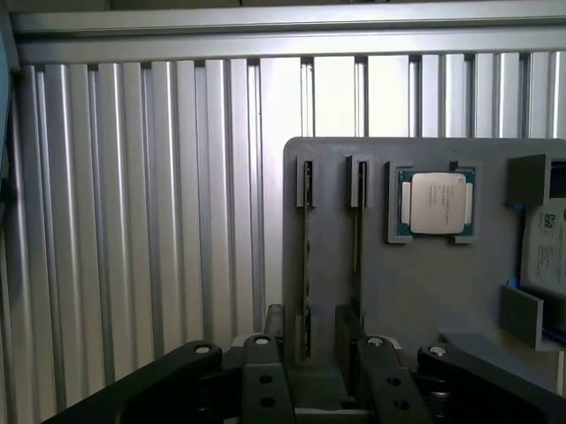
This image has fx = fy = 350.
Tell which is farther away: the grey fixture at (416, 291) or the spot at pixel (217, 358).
the grey fixture at (416, 291)

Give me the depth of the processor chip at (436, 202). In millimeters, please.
239 millimeters

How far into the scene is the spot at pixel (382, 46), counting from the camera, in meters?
0.255 meters

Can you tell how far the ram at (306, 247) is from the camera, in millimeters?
243 millimeters

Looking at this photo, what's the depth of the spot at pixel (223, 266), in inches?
10.5 inches

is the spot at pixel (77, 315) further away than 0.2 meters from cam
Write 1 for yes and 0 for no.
1

